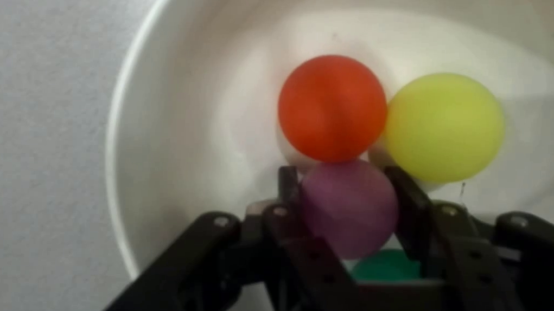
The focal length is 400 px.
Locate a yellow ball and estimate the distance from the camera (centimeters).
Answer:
(445, 127), 13.4 centimeters

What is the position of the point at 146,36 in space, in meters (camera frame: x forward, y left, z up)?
(0.106, 0.036, 0.032)

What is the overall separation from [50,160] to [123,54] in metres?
0.070

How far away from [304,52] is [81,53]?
10.8 cm

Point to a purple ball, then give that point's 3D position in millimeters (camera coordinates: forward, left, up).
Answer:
(350, 211), at (139, -25, -19)

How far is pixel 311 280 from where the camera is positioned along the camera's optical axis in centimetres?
8.9

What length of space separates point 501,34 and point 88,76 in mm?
177

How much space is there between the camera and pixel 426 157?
0.458ft

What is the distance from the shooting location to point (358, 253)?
14.3cm

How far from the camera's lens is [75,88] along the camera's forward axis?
7.50 inches

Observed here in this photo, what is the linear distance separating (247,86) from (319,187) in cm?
5.1

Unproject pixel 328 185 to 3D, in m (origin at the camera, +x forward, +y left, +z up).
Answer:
(0.143, -0.018, -0.011)

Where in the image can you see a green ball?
(388, 265)

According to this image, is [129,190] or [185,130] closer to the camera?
[129,190]

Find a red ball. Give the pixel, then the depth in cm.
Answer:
[332,108], 13.8 cm

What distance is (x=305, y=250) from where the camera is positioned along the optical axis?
0.100m

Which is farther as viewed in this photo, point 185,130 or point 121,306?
point 185,130

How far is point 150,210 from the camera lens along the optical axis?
13.5cm

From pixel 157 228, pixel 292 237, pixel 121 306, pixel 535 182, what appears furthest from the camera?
pixel 535 182

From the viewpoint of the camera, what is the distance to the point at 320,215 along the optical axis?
14.1cm

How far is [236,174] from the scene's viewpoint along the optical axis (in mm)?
173
